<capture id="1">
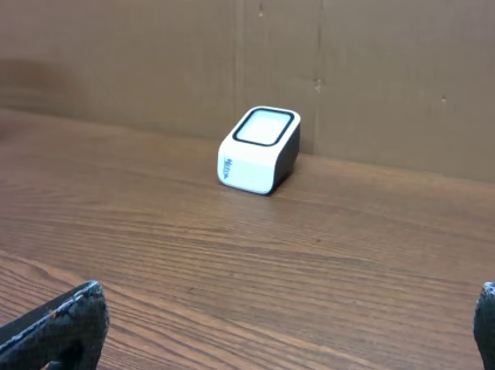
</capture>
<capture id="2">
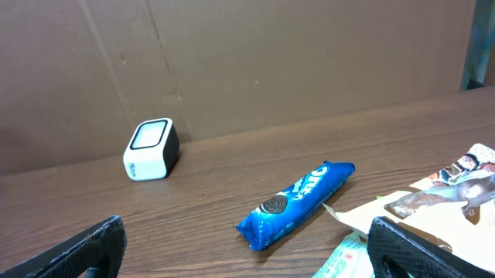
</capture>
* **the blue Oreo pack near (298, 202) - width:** 2.0 inches.
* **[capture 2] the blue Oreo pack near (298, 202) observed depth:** 12.6 inches.
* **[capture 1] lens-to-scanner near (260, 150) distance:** 20.5 inches.
